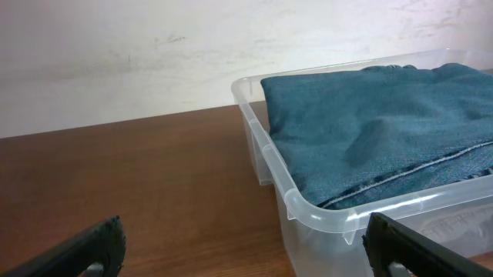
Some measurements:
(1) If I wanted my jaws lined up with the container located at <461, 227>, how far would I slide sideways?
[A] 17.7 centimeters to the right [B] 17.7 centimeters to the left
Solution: [A]
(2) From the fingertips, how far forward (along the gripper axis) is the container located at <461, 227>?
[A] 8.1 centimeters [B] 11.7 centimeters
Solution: [A]
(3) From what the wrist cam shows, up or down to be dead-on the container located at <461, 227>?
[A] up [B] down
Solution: [B]
